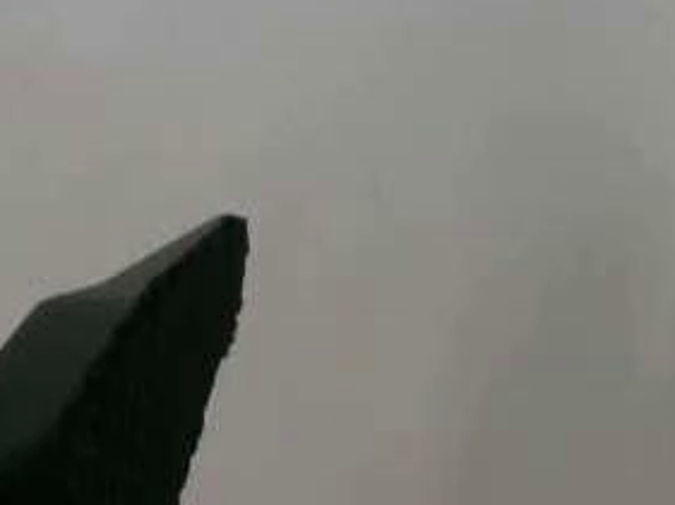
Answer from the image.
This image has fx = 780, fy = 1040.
Operator: what is distance of point column 548, row 1 to the camera
I need it in millimeters.
Robot: Around 431 millimetres.
Operator: depth from camera for point column 349, row 280
I need it in millimeters.
Robot: Around 504 millimetres.
Operator: Along the viewing direction, how far away is point column 560, row 397 in millimeters?
Robot: Around 480 millimetres.
Operator: What's the distance between point column 200, row 282 and point column 560, row 397 in millimeters?
Robot: Around 405 millimetres.
Operator: Say which is more distant from the camera: point column 121, row 400 or point column 363, row 212.
Robot: Point column 363, row 212.
Operator: Identify the one closer to the camera: point column 49, row 78 or point column 200, row 282.
Robot: Point column 200, row 282.
Operator: How far is point column 121, row 400 from point column 49, row 78 in millimeters?
Robot: Around 470 millimetres.
Operator: Tell me how far it is between point column 349, row 280 and point column 548, row 1. I need it in millimeters.
Robot: Around 179 millimetres.
